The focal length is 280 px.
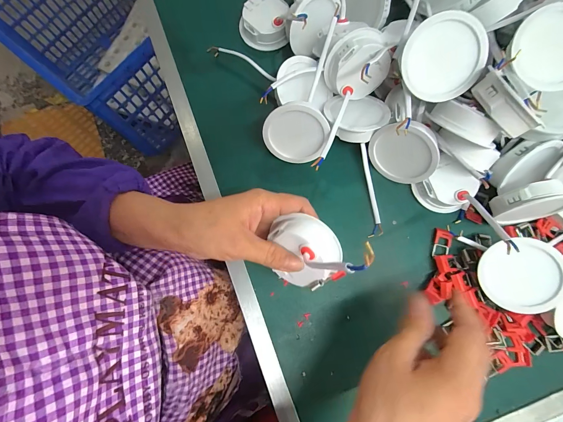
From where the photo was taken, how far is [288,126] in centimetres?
29.0

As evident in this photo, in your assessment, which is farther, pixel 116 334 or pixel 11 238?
pixel 116 334

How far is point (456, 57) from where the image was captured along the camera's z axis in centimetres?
24.6

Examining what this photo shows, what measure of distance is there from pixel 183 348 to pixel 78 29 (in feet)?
4.669

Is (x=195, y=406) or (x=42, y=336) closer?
(x=42, y=336)

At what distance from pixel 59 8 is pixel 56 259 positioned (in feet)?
4.326

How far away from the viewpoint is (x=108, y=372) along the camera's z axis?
0.643ft

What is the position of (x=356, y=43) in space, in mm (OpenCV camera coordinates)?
(75, -167, 275)

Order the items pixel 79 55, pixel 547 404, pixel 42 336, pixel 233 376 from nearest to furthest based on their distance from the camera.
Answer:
pixel 42 336
pixel 547 404
pixel 233 376
pixel 79 55

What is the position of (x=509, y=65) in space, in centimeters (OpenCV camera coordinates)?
(19.9, -12.7, 24.1)

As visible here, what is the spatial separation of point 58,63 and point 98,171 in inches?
50.60

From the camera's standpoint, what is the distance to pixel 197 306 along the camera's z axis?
31.4 cm

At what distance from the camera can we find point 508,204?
27.3 cm

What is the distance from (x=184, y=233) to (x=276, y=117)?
15.1 centimetres

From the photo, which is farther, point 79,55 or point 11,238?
point 79,55

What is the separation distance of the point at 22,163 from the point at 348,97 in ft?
1.067

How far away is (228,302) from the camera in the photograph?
34.5 cm

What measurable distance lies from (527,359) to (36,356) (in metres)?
0.427

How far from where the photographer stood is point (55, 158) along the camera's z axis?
263 millimetres

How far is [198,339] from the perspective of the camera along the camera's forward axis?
0.978ft

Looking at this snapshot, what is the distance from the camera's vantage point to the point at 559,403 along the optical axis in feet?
0.931

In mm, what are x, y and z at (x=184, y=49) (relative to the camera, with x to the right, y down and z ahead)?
(-128, -214, 366)

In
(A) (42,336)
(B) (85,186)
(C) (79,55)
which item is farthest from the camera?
(C) (79,55)
